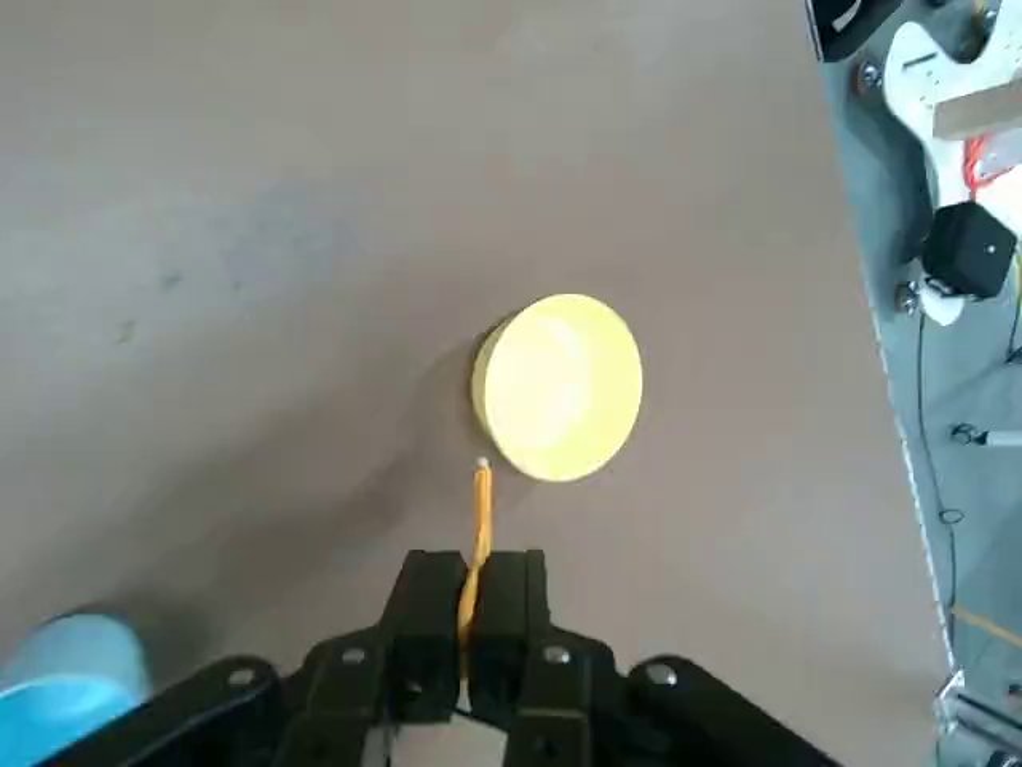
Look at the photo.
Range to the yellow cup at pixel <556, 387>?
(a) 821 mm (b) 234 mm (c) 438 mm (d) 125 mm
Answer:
c
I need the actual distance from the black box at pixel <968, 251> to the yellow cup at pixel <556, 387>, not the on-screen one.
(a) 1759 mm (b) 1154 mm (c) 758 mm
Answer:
a
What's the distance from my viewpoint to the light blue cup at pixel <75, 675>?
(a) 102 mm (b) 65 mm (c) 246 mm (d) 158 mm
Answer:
c
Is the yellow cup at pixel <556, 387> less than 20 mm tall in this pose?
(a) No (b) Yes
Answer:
a
